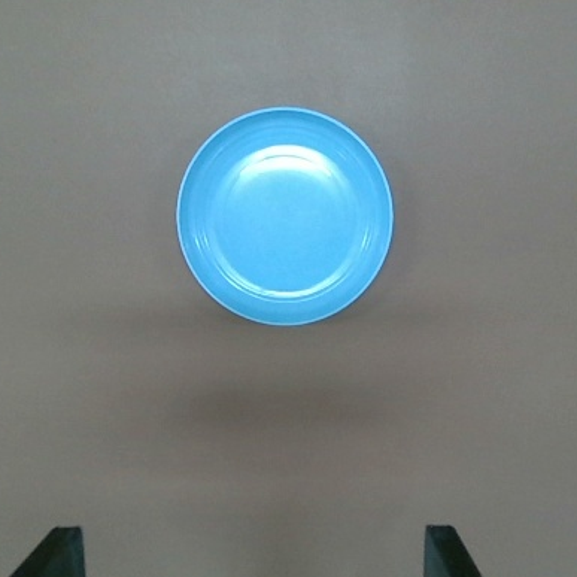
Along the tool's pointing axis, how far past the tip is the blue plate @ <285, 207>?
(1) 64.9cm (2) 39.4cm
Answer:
2
